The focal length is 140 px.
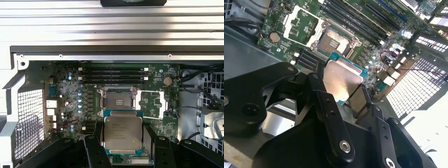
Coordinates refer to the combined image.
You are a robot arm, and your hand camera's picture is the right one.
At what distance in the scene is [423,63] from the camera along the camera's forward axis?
0.891ft

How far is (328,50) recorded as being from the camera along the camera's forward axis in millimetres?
306

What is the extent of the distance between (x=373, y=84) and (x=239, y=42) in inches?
12.35

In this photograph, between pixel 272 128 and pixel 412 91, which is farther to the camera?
pixel 412 91

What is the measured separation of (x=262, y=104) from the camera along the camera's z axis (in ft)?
0.218

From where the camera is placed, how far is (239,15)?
0.285 meters

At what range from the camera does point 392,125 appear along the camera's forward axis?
0.107 m

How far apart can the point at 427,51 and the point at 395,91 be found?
10.1cm

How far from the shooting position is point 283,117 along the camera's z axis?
20.7 centimetres

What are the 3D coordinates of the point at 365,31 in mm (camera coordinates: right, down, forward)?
(61, -107, 286)

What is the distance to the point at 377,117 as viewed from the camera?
9.8cm

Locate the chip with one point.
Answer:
(342, 82)

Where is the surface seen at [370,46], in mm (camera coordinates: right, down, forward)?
(77, -83, 304)

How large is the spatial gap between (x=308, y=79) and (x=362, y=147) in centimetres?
5.9

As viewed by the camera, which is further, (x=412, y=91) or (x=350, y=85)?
(x=412, y=91)

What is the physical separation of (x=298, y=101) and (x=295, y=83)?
0.014 metres

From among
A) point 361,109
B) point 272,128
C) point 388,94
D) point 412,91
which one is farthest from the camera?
point 388,94

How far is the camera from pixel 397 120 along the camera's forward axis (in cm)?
11.3
